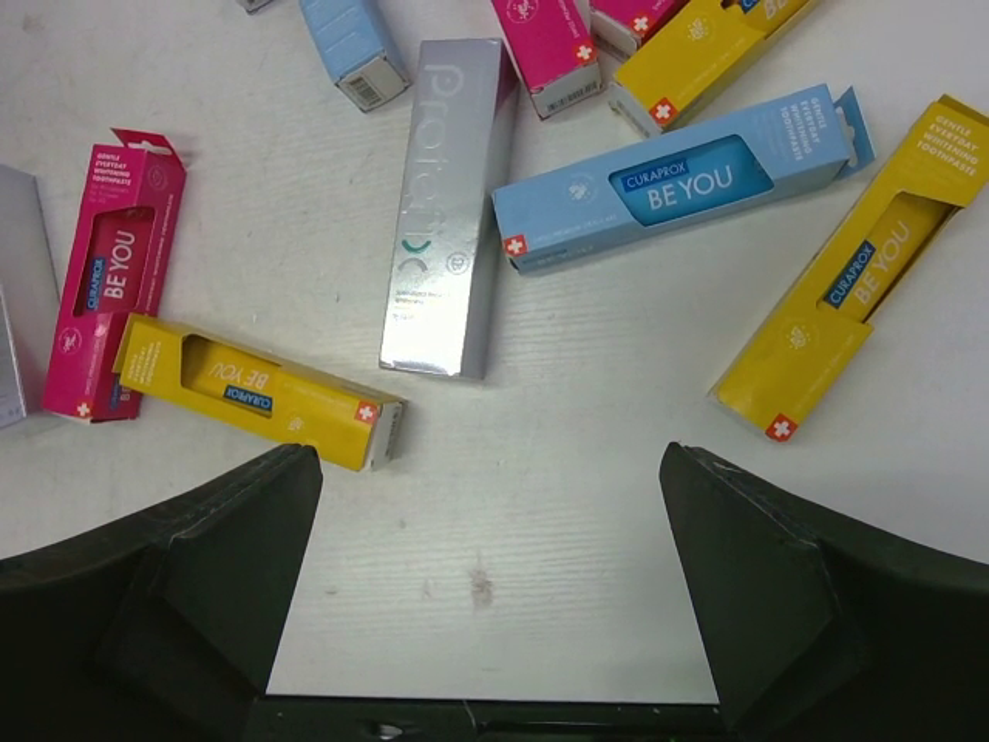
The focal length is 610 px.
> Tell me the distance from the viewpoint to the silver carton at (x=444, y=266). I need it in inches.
11.6
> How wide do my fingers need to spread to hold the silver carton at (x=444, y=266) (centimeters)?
4.5
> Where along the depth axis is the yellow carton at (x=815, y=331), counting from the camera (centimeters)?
25.6
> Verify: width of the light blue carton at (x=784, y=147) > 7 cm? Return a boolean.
False
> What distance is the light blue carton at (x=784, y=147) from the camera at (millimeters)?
266
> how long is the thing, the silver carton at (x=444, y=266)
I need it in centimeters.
16.5
